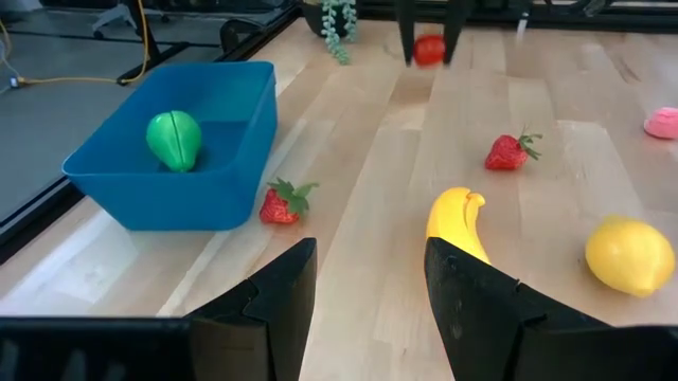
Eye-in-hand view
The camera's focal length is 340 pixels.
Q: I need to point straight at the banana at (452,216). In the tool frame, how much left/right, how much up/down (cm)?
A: 6.5 cm right and 4.0 cm down.
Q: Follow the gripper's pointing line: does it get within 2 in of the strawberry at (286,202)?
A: No.
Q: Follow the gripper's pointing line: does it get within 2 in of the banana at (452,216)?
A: No.
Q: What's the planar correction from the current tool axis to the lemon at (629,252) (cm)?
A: 16.2 cm right and 4.7 cm down.
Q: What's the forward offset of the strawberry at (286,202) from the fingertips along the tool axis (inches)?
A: 5.8 in.
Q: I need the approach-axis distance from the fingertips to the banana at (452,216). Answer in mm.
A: 120 mm.
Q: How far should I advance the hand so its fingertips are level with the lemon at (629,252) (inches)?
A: 3.3 in.
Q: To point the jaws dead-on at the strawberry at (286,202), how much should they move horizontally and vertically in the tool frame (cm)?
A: 5.3 cm left and 4.0 cm down.
